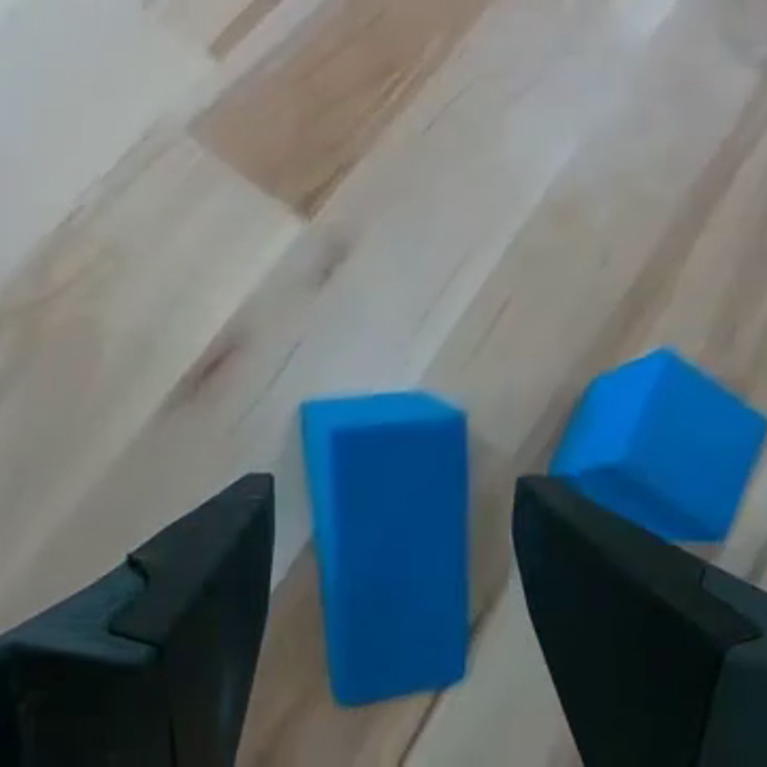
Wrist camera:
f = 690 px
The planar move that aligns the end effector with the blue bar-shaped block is 0.002 metres to the left and 0.021 metres down.
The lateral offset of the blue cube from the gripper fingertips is 0.055 metres to the right.
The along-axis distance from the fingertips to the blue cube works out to 0.034 metres.
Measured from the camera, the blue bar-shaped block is 0.140 metres away.
